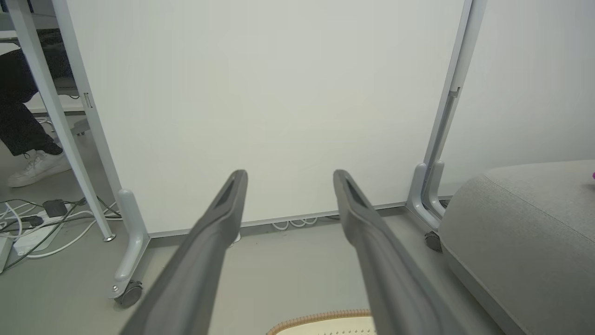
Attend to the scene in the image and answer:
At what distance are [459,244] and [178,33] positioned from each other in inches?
34.06

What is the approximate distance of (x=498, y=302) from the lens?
0.470 m

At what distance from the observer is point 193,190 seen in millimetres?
690

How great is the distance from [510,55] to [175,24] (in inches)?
39.04

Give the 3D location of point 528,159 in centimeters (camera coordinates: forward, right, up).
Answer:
(93.6, 100.7, 0.1)

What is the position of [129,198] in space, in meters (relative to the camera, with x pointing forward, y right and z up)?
(0.653, -0.481, -0.113)

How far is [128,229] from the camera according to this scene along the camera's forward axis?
68.9 centimetres

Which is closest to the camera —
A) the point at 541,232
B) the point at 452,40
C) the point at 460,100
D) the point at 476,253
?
the point at 541,232

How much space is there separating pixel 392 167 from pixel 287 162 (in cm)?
37.8

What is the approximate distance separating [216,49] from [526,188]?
76.7 centimetres

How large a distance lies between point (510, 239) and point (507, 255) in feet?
0.113

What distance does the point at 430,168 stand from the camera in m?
0.853

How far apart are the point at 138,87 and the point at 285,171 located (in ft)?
1.463

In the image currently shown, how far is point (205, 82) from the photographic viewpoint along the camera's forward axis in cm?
57.1

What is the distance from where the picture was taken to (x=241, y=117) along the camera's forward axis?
2.054ft

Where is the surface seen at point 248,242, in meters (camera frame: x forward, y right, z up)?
(0.806, -0.165, -0.290)

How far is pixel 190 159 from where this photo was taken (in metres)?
0.648

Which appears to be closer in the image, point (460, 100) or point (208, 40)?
point (208, 40)

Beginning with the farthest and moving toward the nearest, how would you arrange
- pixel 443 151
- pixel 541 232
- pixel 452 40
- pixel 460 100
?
pixel 443 151 > pixel 460 100 > pixel 452 40 > pixel 541 232

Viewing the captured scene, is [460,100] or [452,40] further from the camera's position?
[460,100]

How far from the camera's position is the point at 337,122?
0.687 m

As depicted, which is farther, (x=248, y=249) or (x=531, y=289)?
(x=248, y=249)

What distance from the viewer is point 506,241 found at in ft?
1.491
